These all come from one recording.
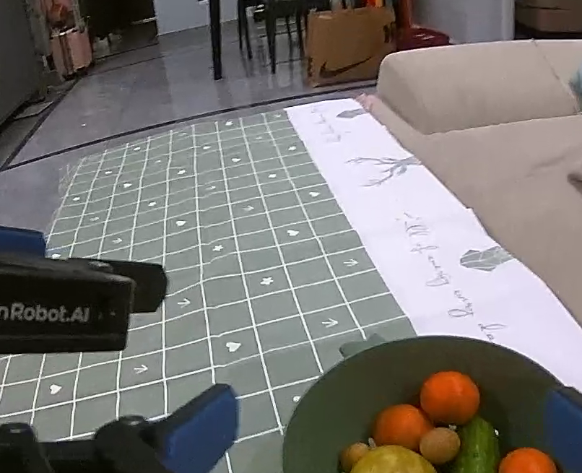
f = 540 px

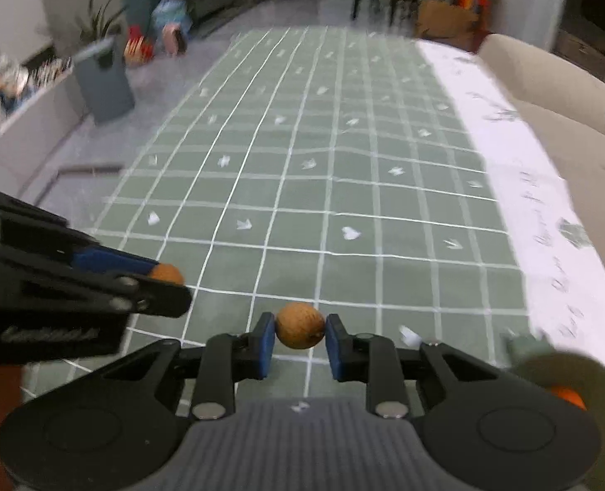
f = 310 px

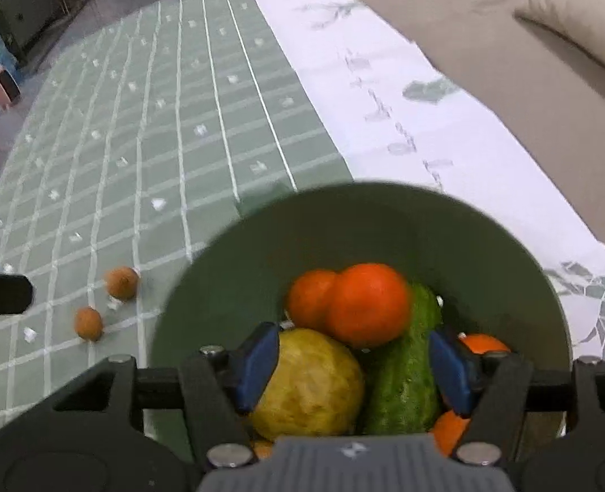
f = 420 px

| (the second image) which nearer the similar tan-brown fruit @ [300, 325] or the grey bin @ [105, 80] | similar tan-brown fruit |
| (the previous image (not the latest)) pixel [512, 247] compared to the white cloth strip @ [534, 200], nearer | pixel [512, 247] |
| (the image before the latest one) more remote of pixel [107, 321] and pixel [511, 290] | pixel [511, 290] |
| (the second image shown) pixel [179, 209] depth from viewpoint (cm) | 30.2 |
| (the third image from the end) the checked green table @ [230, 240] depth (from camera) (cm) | 70.8 |
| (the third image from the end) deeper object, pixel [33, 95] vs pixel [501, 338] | pixel [33, 95] |
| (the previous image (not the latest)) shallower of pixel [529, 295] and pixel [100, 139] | pixel [529, 295] |
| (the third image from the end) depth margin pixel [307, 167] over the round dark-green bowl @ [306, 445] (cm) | 52.4 |
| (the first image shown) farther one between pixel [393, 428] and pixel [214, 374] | pixel [214, 374] |
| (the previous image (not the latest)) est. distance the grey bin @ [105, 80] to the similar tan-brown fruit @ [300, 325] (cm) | 154.2 |
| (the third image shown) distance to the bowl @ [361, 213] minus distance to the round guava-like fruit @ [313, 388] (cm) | 5.1 |
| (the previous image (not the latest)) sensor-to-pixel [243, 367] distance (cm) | 8.9 |
